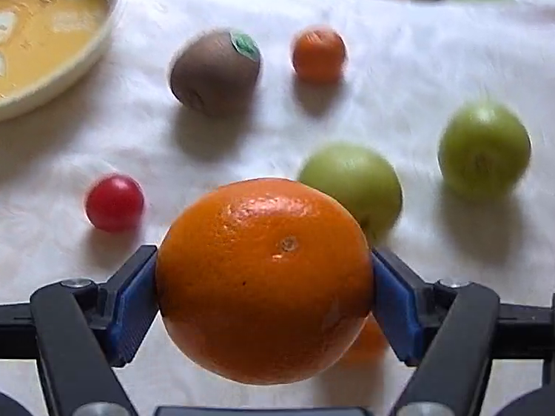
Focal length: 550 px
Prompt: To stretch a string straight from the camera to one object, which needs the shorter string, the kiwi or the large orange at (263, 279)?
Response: The large orange.

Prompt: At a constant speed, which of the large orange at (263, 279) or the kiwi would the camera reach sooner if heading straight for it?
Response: The large orange.

